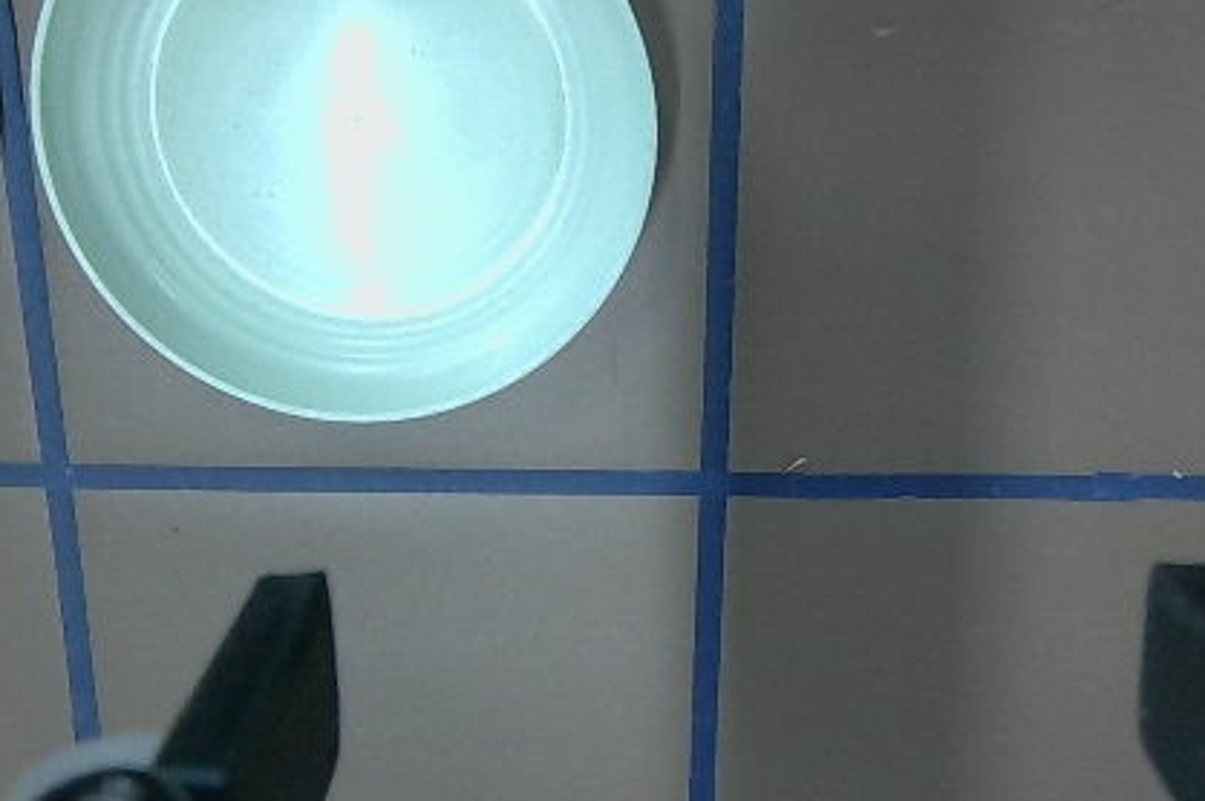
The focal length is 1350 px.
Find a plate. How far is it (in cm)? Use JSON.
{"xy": [344, 96], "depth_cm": 44.3}
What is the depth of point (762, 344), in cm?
47.4
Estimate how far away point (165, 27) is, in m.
0.435
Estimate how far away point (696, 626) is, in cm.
50.9
